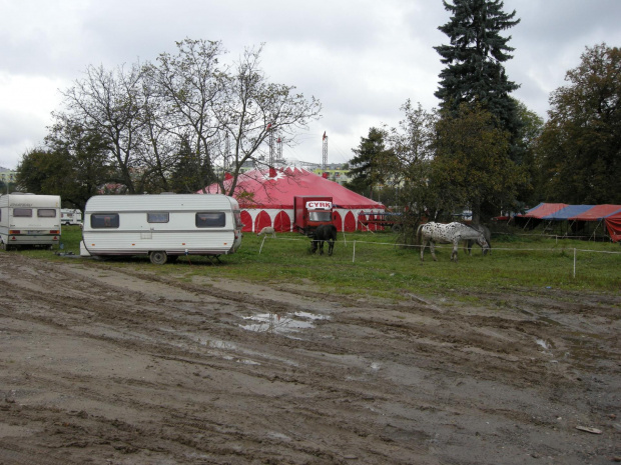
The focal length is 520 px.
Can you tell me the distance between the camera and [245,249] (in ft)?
82.2

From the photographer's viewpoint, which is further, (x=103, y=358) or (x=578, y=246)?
(x=578, y=246)

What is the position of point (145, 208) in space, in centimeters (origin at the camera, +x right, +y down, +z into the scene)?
(-609, -89, 1930)

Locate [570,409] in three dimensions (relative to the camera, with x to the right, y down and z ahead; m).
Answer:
(2.79, 1.90, 5.59)

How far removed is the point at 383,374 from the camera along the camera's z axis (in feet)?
22.1

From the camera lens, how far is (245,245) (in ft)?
90.7

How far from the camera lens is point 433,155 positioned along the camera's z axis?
90.7 feet

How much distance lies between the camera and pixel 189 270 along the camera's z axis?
17859 millimetres

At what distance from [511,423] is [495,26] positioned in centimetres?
3396

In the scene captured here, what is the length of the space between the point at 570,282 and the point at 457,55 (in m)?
23.6

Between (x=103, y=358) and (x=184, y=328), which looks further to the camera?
(x=184, y=328)

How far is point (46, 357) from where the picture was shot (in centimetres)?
722

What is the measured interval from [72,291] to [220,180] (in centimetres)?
1210

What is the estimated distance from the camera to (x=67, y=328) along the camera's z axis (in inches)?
357

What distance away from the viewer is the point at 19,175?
52.0 m

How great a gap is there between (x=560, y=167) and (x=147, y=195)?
33.1m

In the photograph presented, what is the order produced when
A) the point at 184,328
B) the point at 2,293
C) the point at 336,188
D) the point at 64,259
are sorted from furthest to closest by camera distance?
the point at 336,188
the point at 64,259
the point at 2,293
the point at 184,328

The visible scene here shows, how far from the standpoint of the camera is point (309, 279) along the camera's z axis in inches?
607

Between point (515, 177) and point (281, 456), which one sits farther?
point (515, 177)

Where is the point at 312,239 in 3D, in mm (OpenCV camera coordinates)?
(71, 330, 24531)

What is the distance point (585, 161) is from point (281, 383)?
3974 centimetres

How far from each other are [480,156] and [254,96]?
1130 cm

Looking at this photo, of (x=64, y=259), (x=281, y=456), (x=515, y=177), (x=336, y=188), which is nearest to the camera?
(x=281, y=456)
